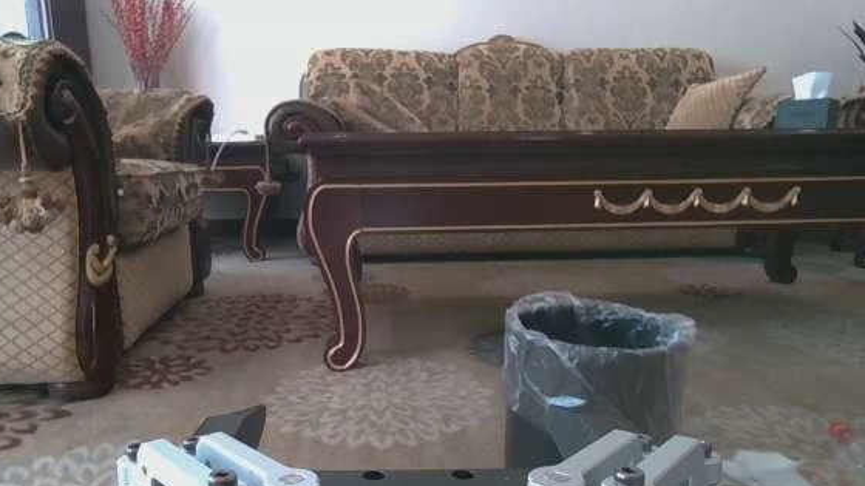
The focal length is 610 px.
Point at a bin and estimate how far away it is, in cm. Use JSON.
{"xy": [600, 371], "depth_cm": 67.7}
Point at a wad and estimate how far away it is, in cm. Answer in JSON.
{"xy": [774, 472], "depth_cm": 87.9}
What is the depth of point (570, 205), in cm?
128.4
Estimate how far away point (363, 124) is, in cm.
244.6
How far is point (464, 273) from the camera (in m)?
2.299
